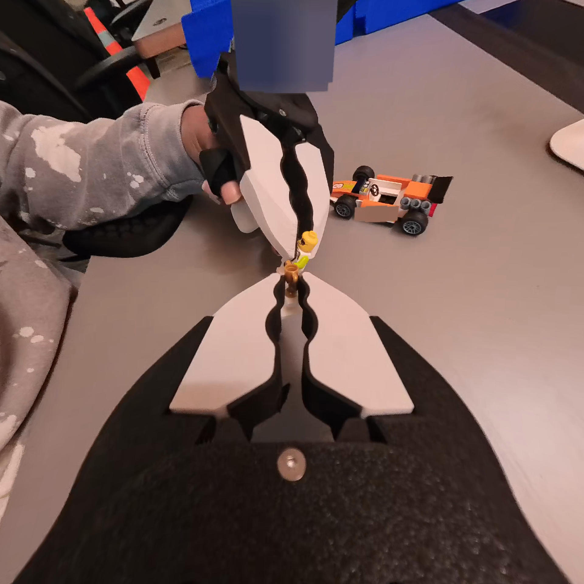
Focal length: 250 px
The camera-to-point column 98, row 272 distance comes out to 29.0 cm.
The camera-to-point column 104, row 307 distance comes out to 26.1 cm.
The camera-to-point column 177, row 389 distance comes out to 6.8 cm.
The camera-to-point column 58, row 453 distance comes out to 19.5 cm.
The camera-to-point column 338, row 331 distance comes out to 8.8 cm.
